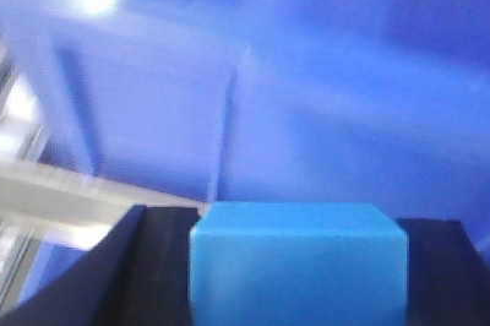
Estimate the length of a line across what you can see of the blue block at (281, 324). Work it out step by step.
Physical size ≈ 3.2 cm
Edges: (195, 324), (403, 324)
Size in pixels = 403 − 195 = 208 px
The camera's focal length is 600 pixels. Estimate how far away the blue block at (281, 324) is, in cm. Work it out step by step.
Distance from the camera = focal length × physical size / size in pixels = 600 × 3.2 / 208 = 9.2 cm
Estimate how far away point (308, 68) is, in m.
0.201
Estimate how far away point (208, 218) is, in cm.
10.1
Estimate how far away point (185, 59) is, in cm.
20.6
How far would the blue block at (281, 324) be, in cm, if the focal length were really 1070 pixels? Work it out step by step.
Distance from the camera = focal length × physical size / size in pixels = 1070 × 3.2 / 208 = 16.5 cm
